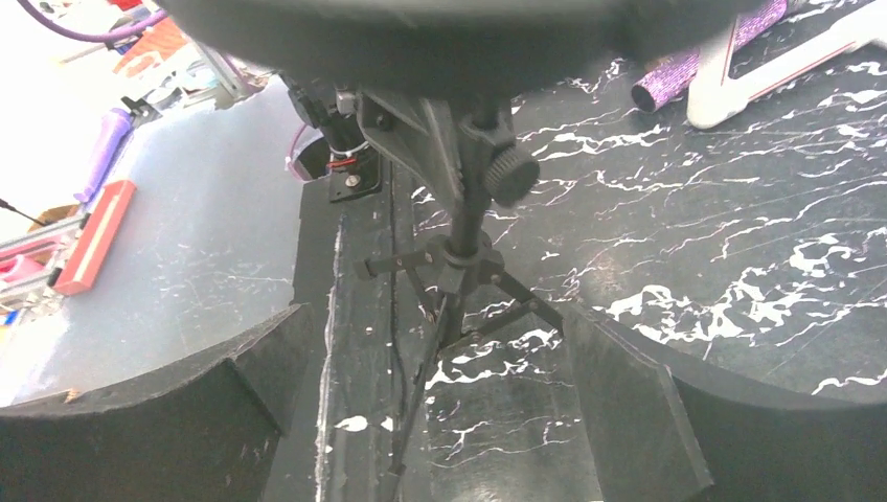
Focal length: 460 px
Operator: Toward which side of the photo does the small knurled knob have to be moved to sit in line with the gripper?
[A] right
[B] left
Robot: [B] left
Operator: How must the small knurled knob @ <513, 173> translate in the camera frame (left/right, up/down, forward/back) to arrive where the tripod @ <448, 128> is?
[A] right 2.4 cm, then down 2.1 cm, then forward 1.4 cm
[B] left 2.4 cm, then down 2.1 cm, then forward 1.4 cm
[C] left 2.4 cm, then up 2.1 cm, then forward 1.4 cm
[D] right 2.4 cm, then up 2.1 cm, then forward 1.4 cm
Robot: [C] left 2.4 cm, then up 2.1 cm, then forward 1.4 cm
